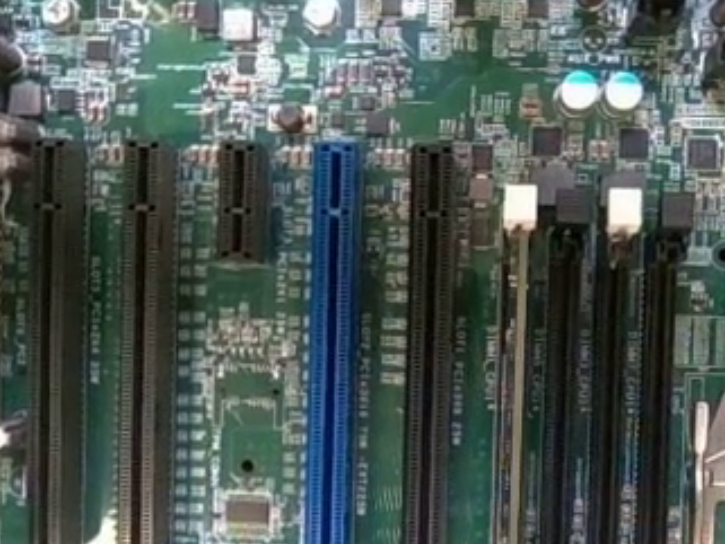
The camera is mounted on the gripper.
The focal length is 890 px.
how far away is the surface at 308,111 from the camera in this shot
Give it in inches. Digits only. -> 7.9
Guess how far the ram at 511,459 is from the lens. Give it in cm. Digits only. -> 18.5
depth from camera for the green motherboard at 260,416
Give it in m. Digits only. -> 0.197
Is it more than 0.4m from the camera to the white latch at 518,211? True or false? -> false
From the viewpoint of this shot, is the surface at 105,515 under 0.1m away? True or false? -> false
